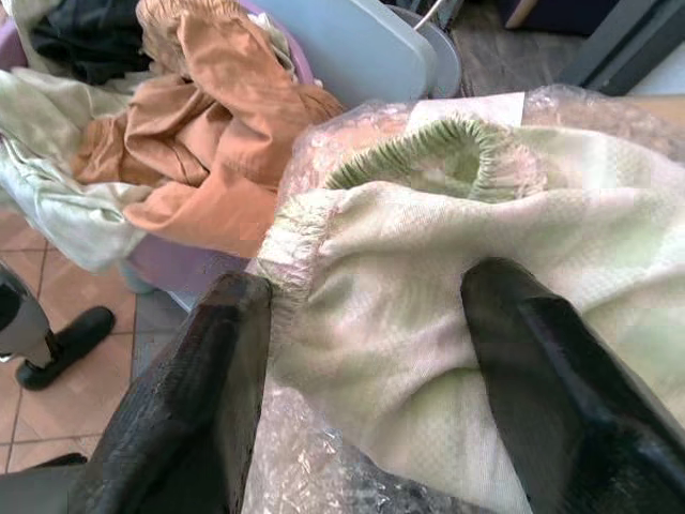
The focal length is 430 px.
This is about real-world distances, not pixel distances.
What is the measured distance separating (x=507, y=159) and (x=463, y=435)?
6.2 cm

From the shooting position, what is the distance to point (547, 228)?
0.316ft

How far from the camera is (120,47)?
1.420 feet

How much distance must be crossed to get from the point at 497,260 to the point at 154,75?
18.64 inches

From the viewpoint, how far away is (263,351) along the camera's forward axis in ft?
0.297

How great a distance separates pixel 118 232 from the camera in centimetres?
35.6

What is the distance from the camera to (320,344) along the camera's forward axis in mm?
101

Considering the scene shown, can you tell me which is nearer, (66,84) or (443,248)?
(443,248)

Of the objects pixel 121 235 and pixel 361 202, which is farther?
pixel 121 235

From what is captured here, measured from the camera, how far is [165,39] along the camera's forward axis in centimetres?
38.7

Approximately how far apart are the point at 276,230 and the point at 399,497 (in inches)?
2.60

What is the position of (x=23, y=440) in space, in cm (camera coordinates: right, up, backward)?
(-57.4, -33.9, -77.3)

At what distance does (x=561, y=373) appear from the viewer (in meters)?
0.062

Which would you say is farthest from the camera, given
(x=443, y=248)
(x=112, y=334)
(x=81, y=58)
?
(x=112, y=334)

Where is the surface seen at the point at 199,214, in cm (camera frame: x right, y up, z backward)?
(-10.8, 2.7, -32.5)

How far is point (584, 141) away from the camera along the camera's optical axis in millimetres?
108

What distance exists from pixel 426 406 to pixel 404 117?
0.070 m

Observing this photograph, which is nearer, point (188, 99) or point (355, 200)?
point (355, 200)

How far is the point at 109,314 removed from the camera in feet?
2.842

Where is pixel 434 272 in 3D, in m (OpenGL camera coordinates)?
(0.021, -0.005, -0.101)

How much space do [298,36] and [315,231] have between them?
19.24 inches

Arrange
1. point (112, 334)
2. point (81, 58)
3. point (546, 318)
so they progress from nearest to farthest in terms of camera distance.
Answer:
point (546, 318) < point (81, 58) < point (112, 334)

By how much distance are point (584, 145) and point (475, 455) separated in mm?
78
